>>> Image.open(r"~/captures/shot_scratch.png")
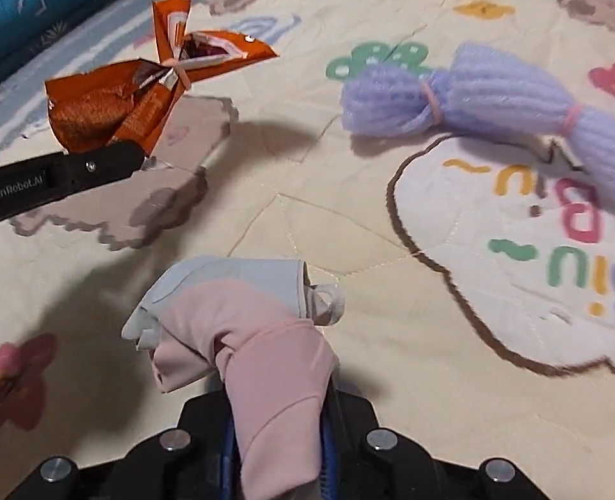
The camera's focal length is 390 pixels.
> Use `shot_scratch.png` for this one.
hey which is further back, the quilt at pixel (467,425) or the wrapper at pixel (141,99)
wrapper
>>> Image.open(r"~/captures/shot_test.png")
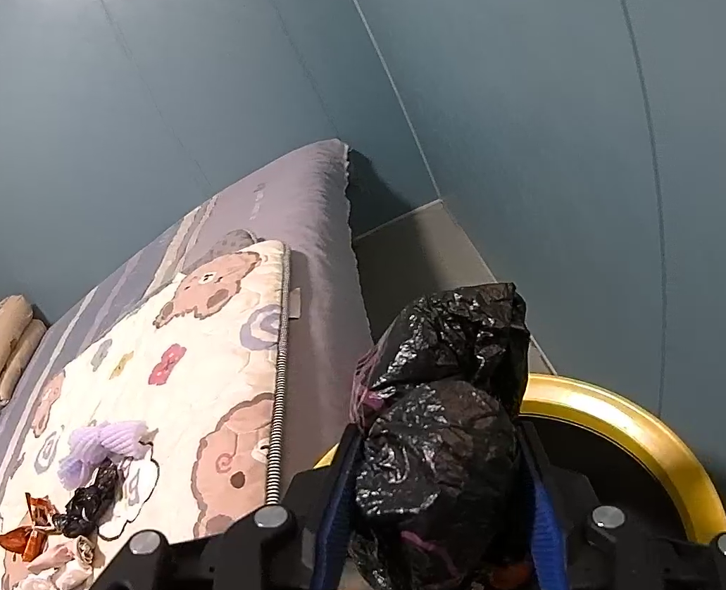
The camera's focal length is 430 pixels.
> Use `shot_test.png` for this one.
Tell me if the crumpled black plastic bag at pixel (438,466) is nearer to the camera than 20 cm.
Yes
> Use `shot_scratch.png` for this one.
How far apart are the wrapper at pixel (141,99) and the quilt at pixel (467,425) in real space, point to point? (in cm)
22.9
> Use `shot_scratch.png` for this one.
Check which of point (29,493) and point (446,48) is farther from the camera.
point (446,48)
